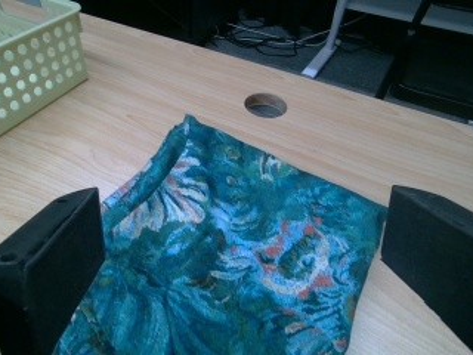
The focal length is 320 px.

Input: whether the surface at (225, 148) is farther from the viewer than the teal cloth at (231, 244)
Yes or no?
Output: Yes
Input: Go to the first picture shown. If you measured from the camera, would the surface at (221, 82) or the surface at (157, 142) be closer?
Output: The surface at (157, 142), it seems.
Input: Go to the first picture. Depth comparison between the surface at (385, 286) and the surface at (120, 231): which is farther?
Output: the surface at (385, 286)
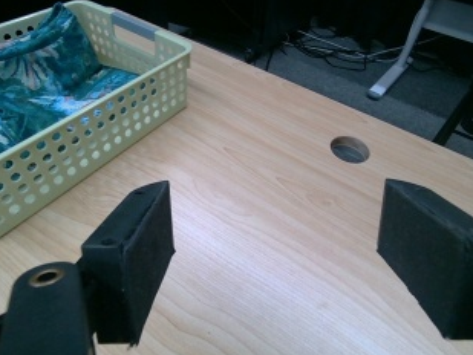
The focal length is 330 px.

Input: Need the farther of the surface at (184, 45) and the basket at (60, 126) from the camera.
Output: The surface at (184, 45) is further.
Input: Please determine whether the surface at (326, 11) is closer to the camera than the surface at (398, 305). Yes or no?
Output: No
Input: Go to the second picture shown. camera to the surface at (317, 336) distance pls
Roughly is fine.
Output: Its depth is about 27cm.
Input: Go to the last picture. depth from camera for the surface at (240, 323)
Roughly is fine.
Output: Depth: 27cm.
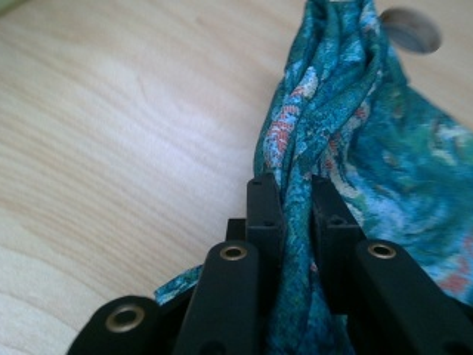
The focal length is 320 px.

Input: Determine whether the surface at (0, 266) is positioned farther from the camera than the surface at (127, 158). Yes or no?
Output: No
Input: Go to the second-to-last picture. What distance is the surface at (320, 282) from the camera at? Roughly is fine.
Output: Roughly 30cm from the viewpoint.
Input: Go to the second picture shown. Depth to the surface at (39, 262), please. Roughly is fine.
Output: Roughly 29cm from the viewpoint.
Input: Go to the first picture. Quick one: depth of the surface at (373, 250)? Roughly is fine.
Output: I'd say 23cm.
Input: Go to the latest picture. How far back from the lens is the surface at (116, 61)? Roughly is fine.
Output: Close to 19cm.
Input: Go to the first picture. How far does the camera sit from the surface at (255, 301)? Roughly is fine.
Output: 20cm from the camera.
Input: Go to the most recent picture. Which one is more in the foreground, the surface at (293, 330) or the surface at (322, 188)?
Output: Looks like the surface at (293, 330).
